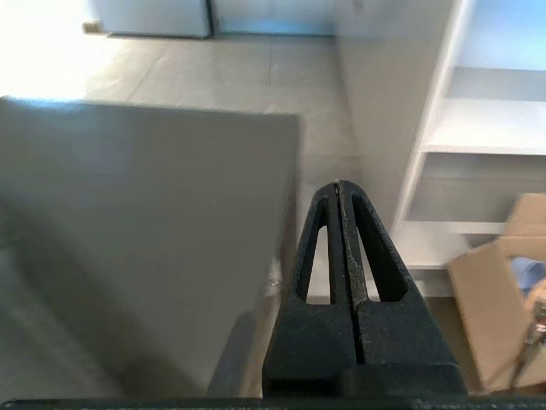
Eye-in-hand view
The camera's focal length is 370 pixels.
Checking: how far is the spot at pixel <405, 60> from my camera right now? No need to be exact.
73 cm

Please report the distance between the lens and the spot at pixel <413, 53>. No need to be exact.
68 cm

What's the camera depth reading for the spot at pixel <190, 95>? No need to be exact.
181 cm

